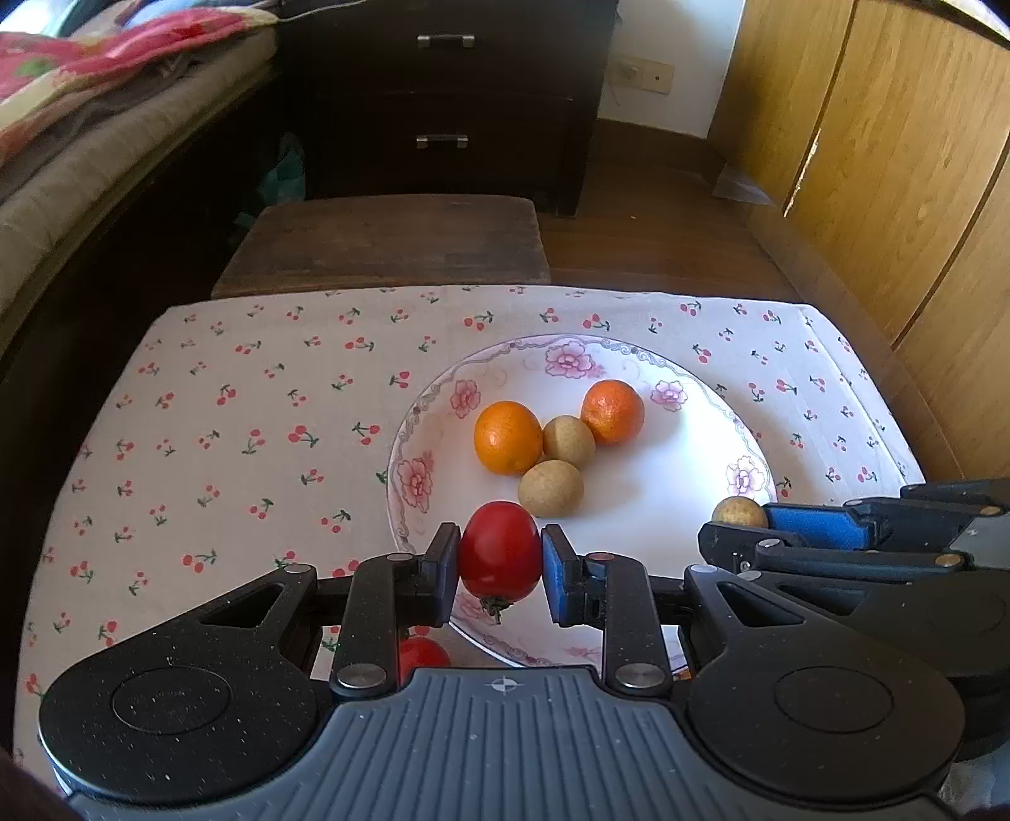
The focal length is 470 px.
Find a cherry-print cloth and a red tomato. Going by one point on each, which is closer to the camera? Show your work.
Cherry-print cloth: pixel (221, 411), depth ≈ 25.0 cm
Red tomato: pixel (500, 551), depth ≈ 13.9 cm
Depths: 13.9 < 25.0
Answer: red tomato
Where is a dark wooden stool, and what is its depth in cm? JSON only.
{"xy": [386, 244], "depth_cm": 36.6}
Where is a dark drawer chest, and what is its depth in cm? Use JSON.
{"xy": [442, 95], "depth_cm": 66.4}
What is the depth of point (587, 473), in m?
0.24
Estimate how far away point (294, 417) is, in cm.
25.4
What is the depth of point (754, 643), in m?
0.06
